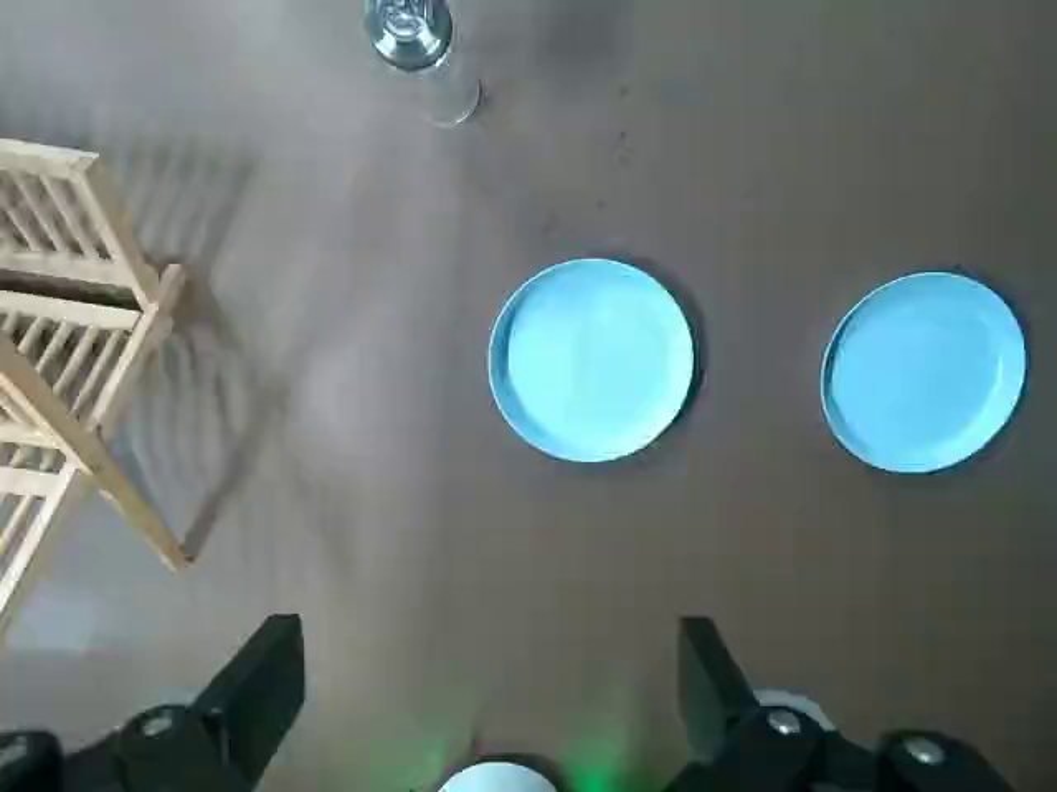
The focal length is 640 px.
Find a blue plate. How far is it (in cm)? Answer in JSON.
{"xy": [592, 345], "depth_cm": 59.1}
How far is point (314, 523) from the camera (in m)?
0.629
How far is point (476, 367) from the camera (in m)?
0.597
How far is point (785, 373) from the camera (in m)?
0.595
